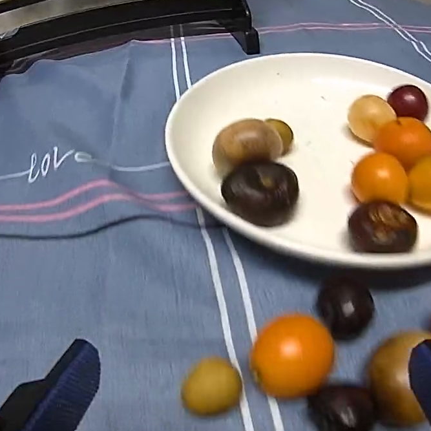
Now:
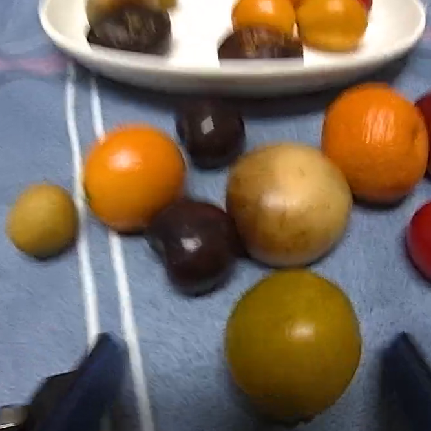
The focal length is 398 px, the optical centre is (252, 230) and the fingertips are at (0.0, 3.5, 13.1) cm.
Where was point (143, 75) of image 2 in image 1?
[285, 250]
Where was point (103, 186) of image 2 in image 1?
[273, 369]
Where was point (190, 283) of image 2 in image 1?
out of view
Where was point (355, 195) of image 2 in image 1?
out of view
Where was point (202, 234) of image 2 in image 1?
[355, 412]
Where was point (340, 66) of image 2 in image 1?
out of view
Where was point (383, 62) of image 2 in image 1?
out of view
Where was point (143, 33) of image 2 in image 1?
[277, 196]
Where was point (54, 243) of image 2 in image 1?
[222, 407]
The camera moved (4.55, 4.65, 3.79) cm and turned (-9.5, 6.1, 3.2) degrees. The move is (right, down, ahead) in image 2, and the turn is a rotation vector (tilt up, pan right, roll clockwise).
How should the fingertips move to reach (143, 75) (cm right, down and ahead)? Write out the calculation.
In image 1: (285, 250)
Lens distortion: too large to triangulate
Depth ≈ 16.5 cm
Right of the camera ≈ -4.9 cm
Down from the camera ≈ -6.9 cm
From the fingertips = (right, down, depth) − fingertips = (-4.9, -6.9, 16.5) − (0.0, 3.5, 13.1) = (-4.9, -10.4, 3.4) cm
Is that point where the fingertips would close? no
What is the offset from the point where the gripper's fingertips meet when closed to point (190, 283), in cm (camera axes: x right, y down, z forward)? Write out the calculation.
In image 1: out of view, so can't triangulate
Depth ≈ 12.4 cm
Right of the camera = (x − centre x) × depth / focal length = (190 − 252) × 12.4 / 398 = -1.9 cm
Down from the camera = (y − centre y) × depth / focal length = (283 − 230) × 12.4 / 398 = 1.7 cm
From the fingertips = (right, down, depth) − fingertips = (-1.9, 1.7, 12.4) − (0.0, 3.5, 13.1) = (-1.9, -1.8, -0.7) cm
Is that point where the fingertips would close? no
